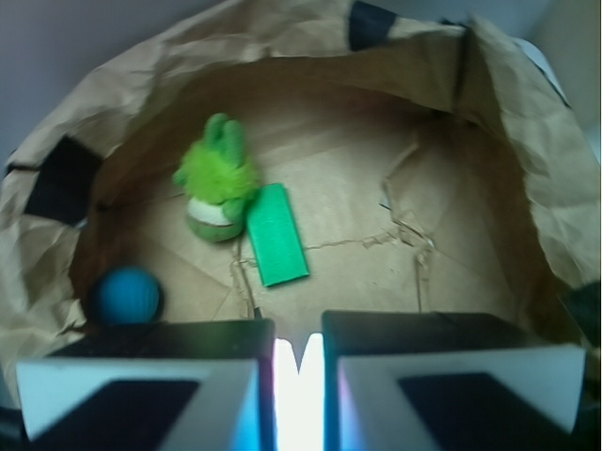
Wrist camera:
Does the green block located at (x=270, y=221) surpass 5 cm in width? No
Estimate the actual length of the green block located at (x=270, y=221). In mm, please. It measures roughly 60 mm.
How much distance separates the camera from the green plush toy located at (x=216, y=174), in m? That's 0.166 m.
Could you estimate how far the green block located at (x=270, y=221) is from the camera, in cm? The depth is 19.4 cm.
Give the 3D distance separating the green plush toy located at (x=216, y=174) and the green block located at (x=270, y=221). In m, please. approx 0.046 m
